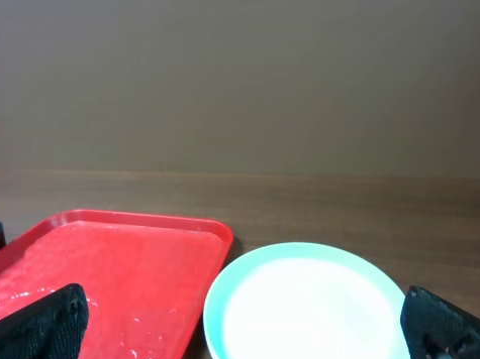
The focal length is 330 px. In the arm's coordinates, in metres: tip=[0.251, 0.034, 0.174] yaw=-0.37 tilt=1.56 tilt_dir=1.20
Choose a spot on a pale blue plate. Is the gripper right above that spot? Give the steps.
Pale blue plate: pixel (304, 303)
Spot straight below the gripper: below the picture
Offset right in the picture ≈ 0.050 m
Offset up in the picture ≈ 0.172 m
Picture right, in the arm's axes = (cos(yaw), sin(yaw)) = (cos(-0.37), sin(-0.37)) = (0.932, -0.362)
Picture up, in the arm's axes = (-sin(yaw), cos(yaw)) = (0.362, 0.932)
Move = offset right × picture right + offset up × picture up = 0.050 × (0.932, -0.362) + 0.172 × (0.362, 0.932) = (0.109, 0.142) m
New position = tip + move = (0.251, 0.034) + (0.109, 0.142) = (0.360, 0.176) m
Distance to move = √(0.109² + 0.142²) = 0.179 m
Lined up (within 0.02 m)? 0.179 ≥ 0.02, so no
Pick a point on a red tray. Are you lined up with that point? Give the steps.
Red tray: pixel (142, 260)
Spot straight below the gripper: below the picture
Offset right in the picture ≈ -0.136 m
Offset up in the picture ≈ 0.255 m
Picture right, in the arm's axes = (cos(yaw), sin(yaw)) = (cos(-0.37), sin(-0.37)) = (0.932, -0.362)
Picture up, in the arm's axes = (-sin(yaw), cos(yaw)) = (0.362, 0.932)
Move = offset right × picture right + offset up × picture up = -0.136 × (0.932, -0.362) + 0.255 × (0.362, 0.932) = (-0.034, 0.287) m
New position = tip + move = (0.251, 0.034) + (-0.034, 0.287) = (0.217, 0.321) m
Distance to move = √((-0.034)² + 0.287²) = 0.289 m
Lined up (within 0.02 m)? 0.289 ≥ 0.02, so no
